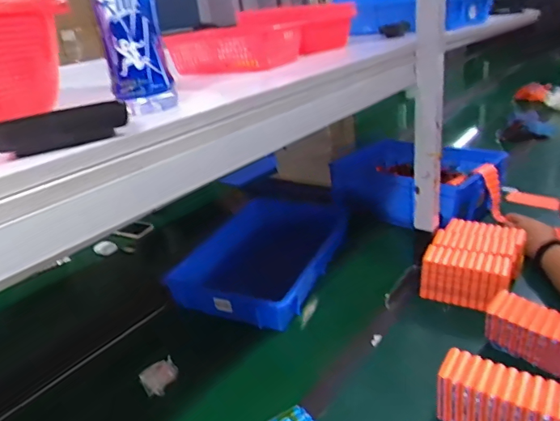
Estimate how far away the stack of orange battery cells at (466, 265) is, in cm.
98.4
